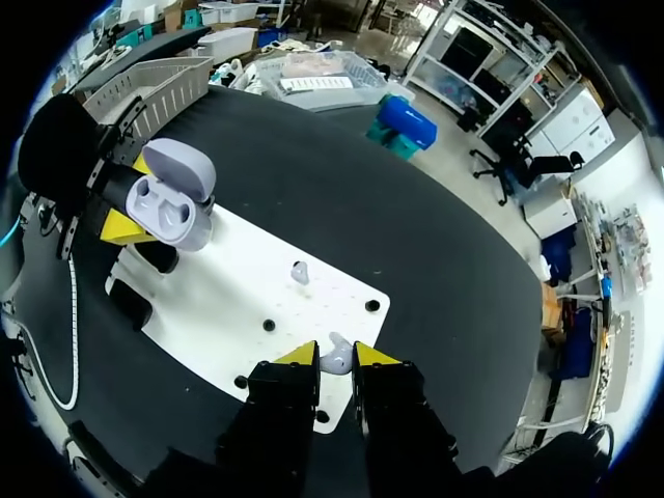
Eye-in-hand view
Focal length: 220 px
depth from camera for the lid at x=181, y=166 About 6.5 centimetres.
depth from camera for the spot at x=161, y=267 About 15.5 centimetres.
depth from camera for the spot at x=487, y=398 About 22.4 centimetres.
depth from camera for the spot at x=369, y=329 About 20.9 centimetres.
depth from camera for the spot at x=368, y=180 About 28.2 centimetres.
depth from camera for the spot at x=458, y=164 About 166.8 centimetres.
